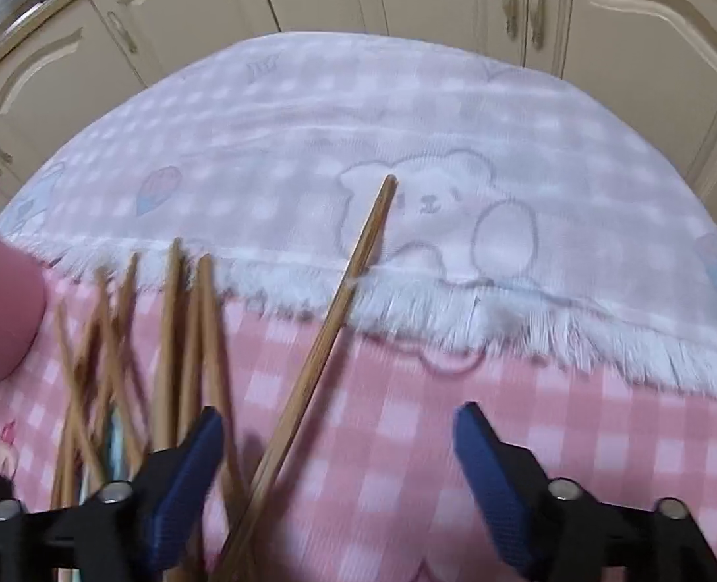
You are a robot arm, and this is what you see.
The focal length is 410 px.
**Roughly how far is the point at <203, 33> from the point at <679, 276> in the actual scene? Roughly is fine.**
1.18 m.

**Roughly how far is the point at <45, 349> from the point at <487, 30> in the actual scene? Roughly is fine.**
0.71 m.

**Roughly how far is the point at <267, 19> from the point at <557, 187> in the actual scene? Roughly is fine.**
1.19 m.

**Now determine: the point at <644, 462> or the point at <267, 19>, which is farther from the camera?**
The point at <267, 19>.

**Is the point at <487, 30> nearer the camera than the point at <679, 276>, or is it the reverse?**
The point at <679, 276>.

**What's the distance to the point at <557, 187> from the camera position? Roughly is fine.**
0.15 m.

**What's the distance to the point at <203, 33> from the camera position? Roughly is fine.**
0.90 m.

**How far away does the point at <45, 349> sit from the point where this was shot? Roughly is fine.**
0.17 m.

